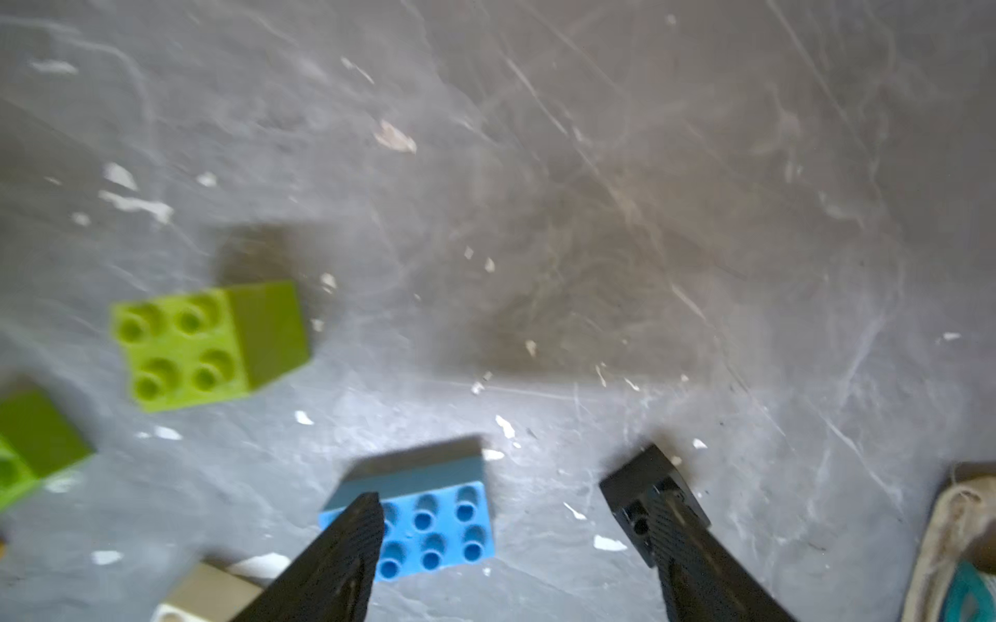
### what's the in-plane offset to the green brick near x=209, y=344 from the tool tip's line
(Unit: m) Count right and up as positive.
(-0.093, +0.032)

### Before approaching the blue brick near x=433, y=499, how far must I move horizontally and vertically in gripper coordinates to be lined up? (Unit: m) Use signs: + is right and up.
(-0.031, -0.038)

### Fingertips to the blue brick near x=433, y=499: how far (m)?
0.058

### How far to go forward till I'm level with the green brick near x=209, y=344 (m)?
0.029

